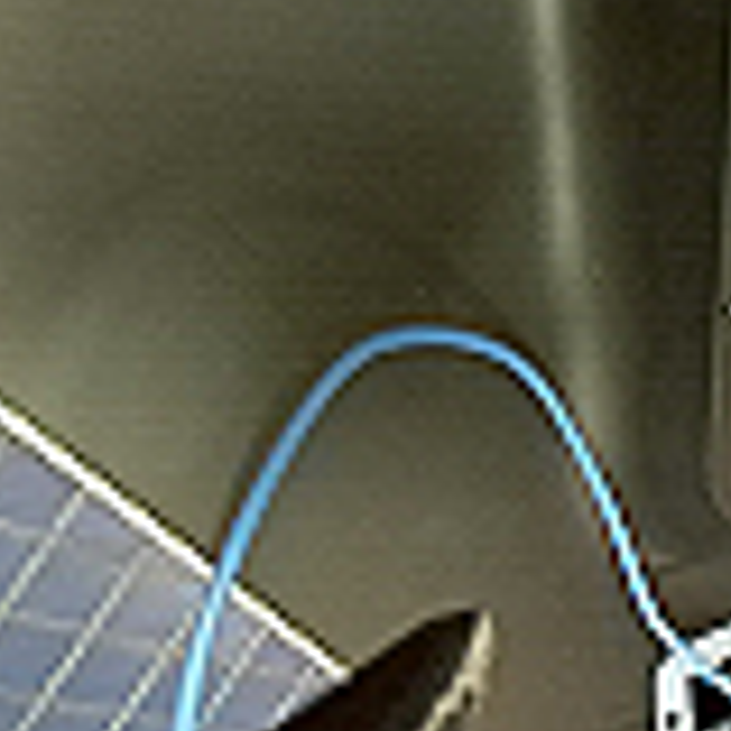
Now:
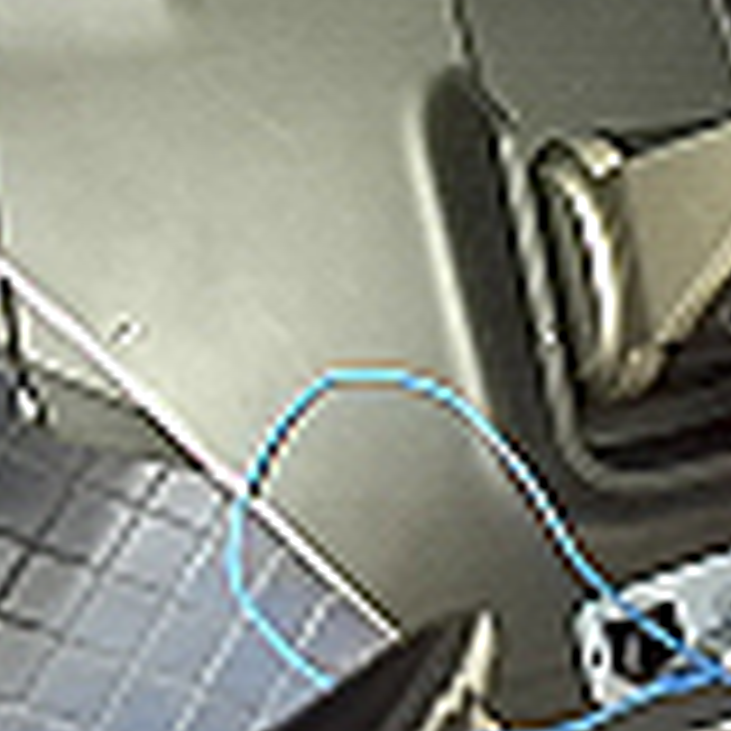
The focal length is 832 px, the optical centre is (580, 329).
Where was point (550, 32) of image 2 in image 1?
out of view
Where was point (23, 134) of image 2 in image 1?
out of view
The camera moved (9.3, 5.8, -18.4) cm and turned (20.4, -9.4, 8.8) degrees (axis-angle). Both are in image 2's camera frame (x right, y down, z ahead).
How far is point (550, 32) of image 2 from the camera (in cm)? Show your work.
Match in image 1: out of view, so can't triangulate
Depth by eye ~ 49.3 cm
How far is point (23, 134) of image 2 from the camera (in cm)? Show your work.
Match in image 1: out of view, so can't triangulate
Depth by eye ~ 35.6 cm
